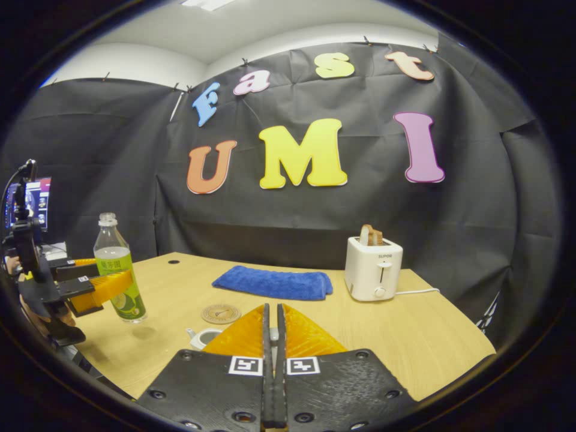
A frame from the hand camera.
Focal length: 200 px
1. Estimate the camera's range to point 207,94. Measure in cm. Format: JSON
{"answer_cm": 105}
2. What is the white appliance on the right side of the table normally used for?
It is a toaster, which is normally used for browning slices of bread.
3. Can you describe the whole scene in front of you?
I see a light wooden table with a green-labelled bottle, a folded blue cloth, a white toaster and a round brown coaster on it. Behind the table hangs black fabric decorated with large colourful letters spelling "Fast UMI". My gripper is at the bottom of the view, and another gripper is visible on the left.
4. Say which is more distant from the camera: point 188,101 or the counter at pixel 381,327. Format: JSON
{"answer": "point 188,101"}
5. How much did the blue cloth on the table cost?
I can't tell what the blue cloth cost just from looking at it.
